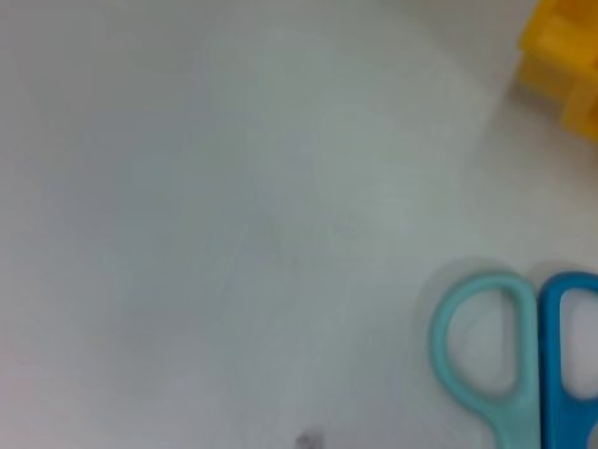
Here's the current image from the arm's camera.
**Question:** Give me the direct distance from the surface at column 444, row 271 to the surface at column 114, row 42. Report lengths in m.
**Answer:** It comes to 0.11 metres.

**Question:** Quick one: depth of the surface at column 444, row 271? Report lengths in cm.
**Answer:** Its depth is about 19 centimetres.

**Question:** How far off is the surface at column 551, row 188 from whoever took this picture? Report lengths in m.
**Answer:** It's about 0.19 metres away.

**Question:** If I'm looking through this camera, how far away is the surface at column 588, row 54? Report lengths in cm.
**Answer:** Around 13 centimetres.

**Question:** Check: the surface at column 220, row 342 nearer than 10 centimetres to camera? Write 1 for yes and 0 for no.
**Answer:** 0

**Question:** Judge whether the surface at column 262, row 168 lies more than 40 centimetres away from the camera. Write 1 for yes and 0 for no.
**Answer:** 0

